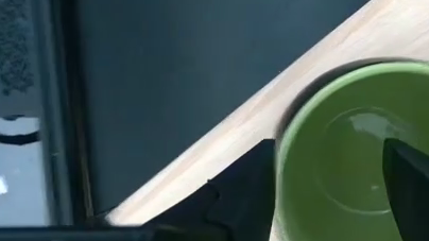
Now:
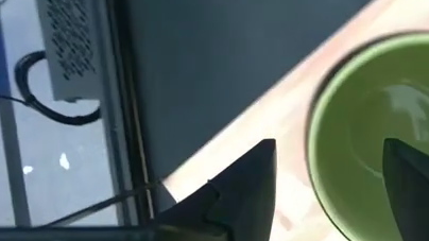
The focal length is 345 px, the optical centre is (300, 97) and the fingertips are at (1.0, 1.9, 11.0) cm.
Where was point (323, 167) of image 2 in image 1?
[288, 197]
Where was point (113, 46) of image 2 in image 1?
[57, 62]
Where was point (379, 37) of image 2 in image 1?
[347, 65]
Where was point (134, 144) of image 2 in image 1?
[76, 173]
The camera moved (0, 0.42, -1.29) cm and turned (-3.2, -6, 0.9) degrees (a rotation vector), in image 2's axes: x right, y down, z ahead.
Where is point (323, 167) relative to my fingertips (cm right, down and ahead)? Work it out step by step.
Same point in image 1: (288, 197)
Lens distortion: small, but the point shifts too little to triangulate reliably
Depth by eye: about 14.8 cm
Right of the camera = (x - centre x) * depth / focal length = (323 - 300) * 14.8 / 345 = 1.0 cm
Down from the camera = (y - centre y) * depth / focal length = (167 - 97) * 14.8 / 345 = 3.0 cm
From the fingertips = (right, down, depth) - fingertips = (1.0, 3.0, 14.8) - (1.0, 1.9, 11.0) = (0.0, 1.1, 3.8) cm
Between the fingers? no
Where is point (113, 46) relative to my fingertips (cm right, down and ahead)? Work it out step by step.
Same point in image 1: (57, 62)
Lens distortion: small
Corrected for the turn = (57, 62) rotated by (3.2, 6, -0.9) degrees = (106, 49)
Parallax in x = 106 - 113 = -7 px, too small to triangulate
Depth by eye: about 30.2 cm
Right of the camera = (x - centre x) * depth / focal length = (113 - 300) * 30.2 / 345 = -16.4 cm
Down from the camera = (y - centre y) * depth / focal length = (46 - 97) * 30.2 / 345 = -4.5 cm
From the fingertips = (right, down, depth) - fingertips = (-16.4, -4.5, 30.2) - (1.0, 1.9, 11.0) = (-17.4, -6.4, 19.2) cm
Between the fingers? no
